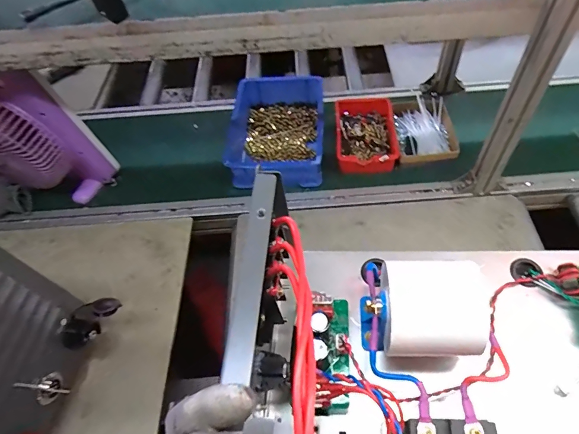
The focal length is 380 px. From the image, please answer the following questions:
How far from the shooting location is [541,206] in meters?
0.81

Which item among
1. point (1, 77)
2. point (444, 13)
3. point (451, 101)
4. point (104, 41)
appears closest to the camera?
point (444, 13)

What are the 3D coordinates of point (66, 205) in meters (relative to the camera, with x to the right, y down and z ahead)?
(-0.492, -0.026, 0.894)

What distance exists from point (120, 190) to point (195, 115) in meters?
0.28

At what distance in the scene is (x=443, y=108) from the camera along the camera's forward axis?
882 mm

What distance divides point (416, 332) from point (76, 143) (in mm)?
765

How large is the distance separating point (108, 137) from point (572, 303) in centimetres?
109.5

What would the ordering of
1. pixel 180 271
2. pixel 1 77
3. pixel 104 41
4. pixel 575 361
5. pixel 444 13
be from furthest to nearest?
1. pixel 180 271
2. pixel 1 77
3. pixel 104 41
4. pixel 444 13
5. pixel 575 361

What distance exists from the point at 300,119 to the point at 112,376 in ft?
2.22

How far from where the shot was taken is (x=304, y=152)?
2.944 feet

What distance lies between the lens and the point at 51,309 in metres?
0.59

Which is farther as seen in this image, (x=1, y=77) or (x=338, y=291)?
(x=1, y=77)

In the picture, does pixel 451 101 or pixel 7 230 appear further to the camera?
pixel 451 101

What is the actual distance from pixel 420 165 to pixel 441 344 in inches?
24.60

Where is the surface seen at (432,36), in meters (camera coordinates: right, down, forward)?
(0.212, -0.267, 0.537)

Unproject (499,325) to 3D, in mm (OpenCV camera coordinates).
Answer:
(196, 101, 332)

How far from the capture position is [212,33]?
1.721ft

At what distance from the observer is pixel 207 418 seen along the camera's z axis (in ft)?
0.56

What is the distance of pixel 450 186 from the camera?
800 millimetres

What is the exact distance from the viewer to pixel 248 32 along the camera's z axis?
21.20 inches

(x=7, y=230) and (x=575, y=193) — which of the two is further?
(x=7, y=230)

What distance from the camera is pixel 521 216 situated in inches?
29.06

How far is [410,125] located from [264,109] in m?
0.37
